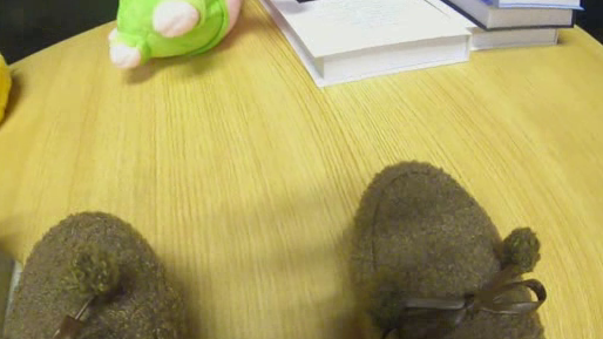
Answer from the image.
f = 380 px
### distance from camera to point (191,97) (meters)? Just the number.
0.366

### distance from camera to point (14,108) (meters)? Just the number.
0.416

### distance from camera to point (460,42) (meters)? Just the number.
0.342

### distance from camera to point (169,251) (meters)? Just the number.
0.254

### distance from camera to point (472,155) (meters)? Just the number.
0.287

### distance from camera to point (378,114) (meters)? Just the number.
0.323

